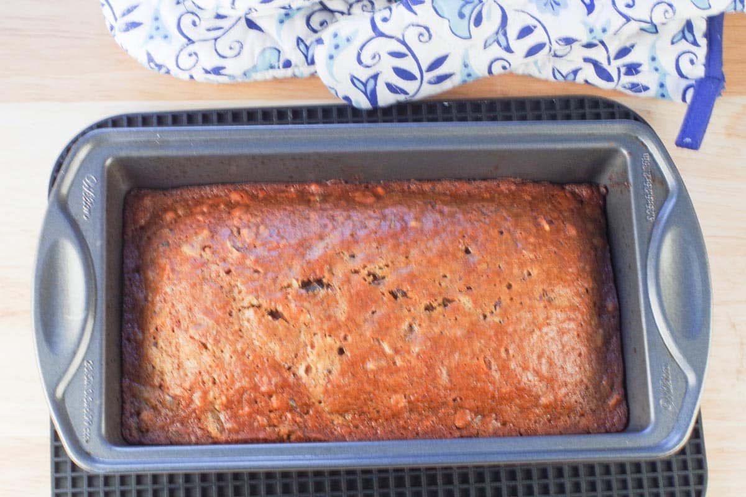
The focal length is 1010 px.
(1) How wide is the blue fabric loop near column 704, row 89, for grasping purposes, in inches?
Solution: 0.5in
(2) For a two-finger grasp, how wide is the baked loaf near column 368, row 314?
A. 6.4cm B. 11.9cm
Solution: B
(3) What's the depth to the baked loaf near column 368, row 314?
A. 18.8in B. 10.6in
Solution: A
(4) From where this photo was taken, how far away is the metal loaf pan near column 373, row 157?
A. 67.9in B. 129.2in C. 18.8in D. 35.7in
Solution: C
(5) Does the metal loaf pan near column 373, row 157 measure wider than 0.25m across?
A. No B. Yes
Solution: A
